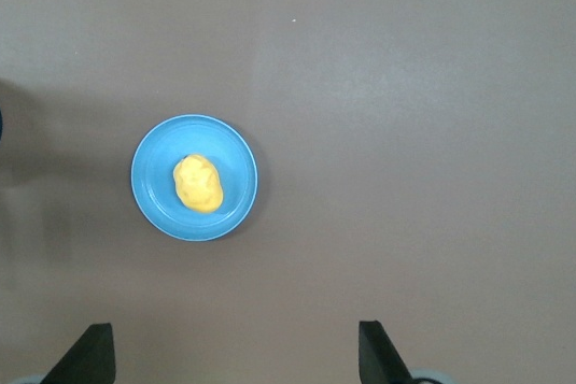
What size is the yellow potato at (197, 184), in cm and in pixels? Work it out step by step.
True span ≈ 8.9 cm
Edges: (189, 155), (205, 212)
Span in pixels = √((205 - 189)² + (212 - 155)²) = 59 px
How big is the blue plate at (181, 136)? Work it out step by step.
True span ≈ 19.7 cm
Edges: (194, 115), (194, 240)
Span in pixels = 240 - 115 = 125 px
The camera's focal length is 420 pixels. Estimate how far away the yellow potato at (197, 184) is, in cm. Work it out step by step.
Distance from the camera = focal length · true span / span in pixels = 420 · 8.9 / 59 = 63.4 cm
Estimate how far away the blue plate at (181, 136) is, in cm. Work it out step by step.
Distance from the camera = focal length · true span / span in pixels = 420 · 19.7 / 125 = 66.2 cm
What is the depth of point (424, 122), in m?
0.633
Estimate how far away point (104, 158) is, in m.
0.675
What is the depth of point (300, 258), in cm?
67.6
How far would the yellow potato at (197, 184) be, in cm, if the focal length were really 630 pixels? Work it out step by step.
Distance from the camera = focal length · true span / span in pixels = 630 · 8.9 / 59 = 95.0 cm
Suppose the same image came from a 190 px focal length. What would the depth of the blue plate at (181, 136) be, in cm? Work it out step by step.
Distance from the camera = focal length · true span / span in pixels = 190 · 19.7 / 125 = 29.9 cm
